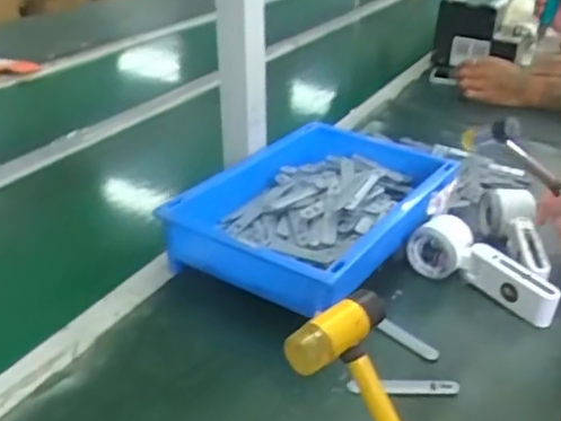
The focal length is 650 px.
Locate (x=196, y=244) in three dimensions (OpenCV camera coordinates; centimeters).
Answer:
(-8.3, 3.4, 64.7)

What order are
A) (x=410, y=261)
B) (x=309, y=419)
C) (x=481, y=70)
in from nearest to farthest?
(x=309, y=419) < (x=410, y=261) < (x=481, y=70)

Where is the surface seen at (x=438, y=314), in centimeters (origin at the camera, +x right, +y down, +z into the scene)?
(16.3, 10.7, 66.2)

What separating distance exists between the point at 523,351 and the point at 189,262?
0.343 meters

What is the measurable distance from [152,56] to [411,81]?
3.360 feet

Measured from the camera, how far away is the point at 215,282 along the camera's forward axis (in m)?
0.663

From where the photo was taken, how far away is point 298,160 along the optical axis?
2.666 feet

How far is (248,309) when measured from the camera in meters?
0.644

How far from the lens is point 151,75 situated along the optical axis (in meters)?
2.247

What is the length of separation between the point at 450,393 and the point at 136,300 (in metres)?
0.316

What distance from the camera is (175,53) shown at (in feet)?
6.706

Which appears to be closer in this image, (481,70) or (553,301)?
(553,301)

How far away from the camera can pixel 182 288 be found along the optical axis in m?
0.662

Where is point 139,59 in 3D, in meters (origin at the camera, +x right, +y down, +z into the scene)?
(-0.459, -0.493, 2.127)

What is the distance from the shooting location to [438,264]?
70.3cm

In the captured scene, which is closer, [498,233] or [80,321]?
[80,321]

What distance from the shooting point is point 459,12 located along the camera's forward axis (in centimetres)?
177.3

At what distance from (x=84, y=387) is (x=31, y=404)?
43mm

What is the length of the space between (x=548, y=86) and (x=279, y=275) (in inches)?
36.73

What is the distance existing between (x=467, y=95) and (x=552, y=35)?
0.475 m

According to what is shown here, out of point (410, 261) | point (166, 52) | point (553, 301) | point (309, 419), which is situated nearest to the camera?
point (309, 419)

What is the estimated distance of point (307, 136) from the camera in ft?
2.761

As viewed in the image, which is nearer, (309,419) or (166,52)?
(309,419)
